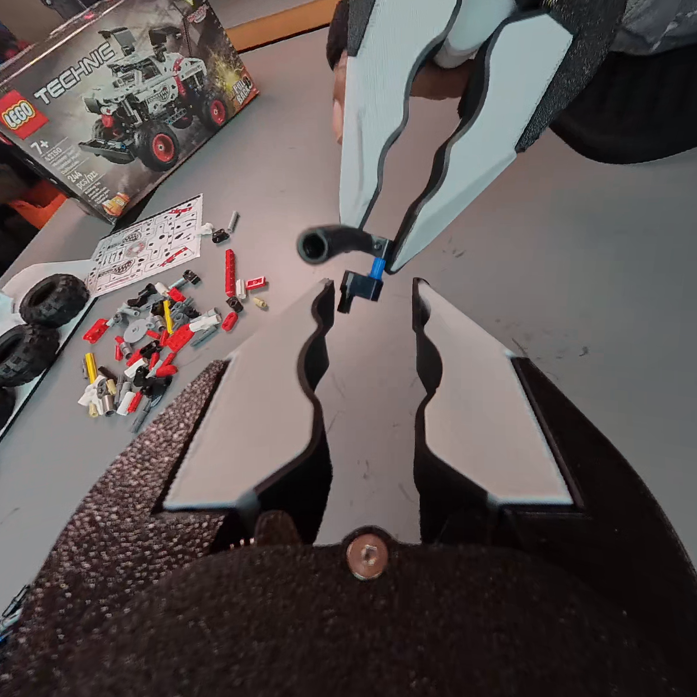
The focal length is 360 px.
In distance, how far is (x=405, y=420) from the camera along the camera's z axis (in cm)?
20.7

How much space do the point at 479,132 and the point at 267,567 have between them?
5.49 inches

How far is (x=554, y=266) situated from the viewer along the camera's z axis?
215 mm

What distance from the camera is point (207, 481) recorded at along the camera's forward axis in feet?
0.23

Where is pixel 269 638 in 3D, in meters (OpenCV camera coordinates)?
(-0.009, 0.035, 0.048)

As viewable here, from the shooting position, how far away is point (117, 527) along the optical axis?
0.213 ft

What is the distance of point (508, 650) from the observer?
44 mm

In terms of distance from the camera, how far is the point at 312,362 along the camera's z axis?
0.313ft

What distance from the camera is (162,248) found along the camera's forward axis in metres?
0.39

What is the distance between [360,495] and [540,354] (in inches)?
4.90

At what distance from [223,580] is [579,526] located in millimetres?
55

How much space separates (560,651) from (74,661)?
5.9 centimetres

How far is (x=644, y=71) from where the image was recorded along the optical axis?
0.23 m

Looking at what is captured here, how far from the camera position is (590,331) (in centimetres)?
18.9

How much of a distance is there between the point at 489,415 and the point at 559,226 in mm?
209

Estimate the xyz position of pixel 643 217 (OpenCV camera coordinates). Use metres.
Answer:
(0.187, -0.083, 0.206)

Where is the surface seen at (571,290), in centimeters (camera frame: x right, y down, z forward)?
(13.5, -3.6, 20.4)

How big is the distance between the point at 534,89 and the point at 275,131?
0.39m
